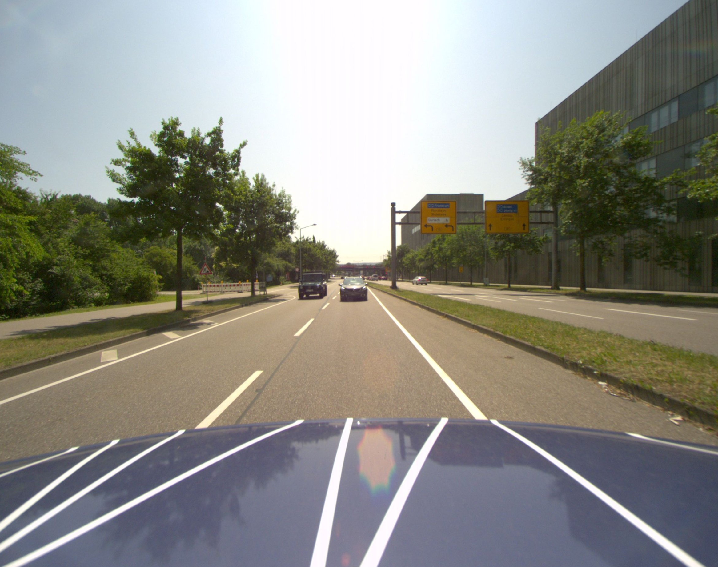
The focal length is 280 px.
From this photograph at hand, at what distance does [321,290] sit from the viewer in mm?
20147

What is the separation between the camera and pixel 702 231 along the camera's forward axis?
2096 centimetres

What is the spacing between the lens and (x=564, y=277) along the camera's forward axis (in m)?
33.7

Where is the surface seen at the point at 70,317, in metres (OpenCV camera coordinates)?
(-12.01, 1.43, 11.27)

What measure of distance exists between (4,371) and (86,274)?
1519 cm

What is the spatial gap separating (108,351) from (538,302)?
19.0 metres

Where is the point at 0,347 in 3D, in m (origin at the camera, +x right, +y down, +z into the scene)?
(-8.71, 1.56, 6.53)

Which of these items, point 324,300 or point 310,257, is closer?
point 324,300

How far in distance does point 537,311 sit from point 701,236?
19.6 metres

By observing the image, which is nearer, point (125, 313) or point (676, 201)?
point (125, 313)

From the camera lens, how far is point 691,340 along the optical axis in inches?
274

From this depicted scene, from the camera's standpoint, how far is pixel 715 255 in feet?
67.3

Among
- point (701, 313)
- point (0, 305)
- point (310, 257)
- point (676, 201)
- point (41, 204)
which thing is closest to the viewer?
point (0, 305)

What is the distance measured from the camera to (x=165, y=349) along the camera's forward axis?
6825 mm

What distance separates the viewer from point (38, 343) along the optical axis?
706 cm

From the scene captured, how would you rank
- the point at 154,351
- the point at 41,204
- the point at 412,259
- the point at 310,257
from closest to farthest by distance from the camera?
the point at 154,351
the point at 41,204
the point at 310,257
the point at 412,259

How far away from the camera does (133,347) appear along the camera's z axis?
7095mm

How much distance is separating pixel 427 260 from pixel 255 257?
47.4 meters

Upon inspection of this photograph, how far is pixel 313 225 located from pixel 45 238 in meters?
32.6

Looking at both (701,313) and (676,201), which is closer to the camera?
(701,313)

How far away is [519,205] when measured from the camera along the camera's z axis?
82.9 feet

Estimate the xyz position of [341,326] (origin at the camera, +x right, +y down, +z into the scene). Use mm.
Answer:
(-612, 1418, 9339)

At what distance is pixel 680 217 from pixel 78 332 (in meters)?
36.6
